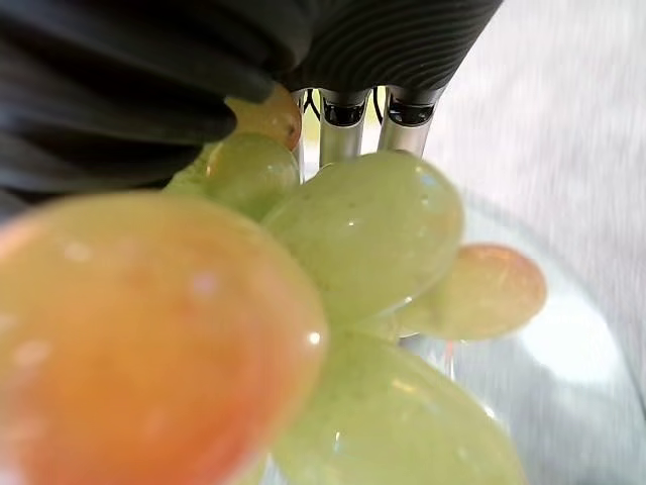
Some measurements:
**camera to the point at (478, 307) distance pls
Reply in plain English.**
Estimated at 11.4 cm.

**camera to the point at (131, 200) distance pls
Reply in plain English.**
Depth: 6.8 cm.

**What's the z-distance of the point at (58, 278) from the camera? Reply in plain English.**
That's 6.8 cm.

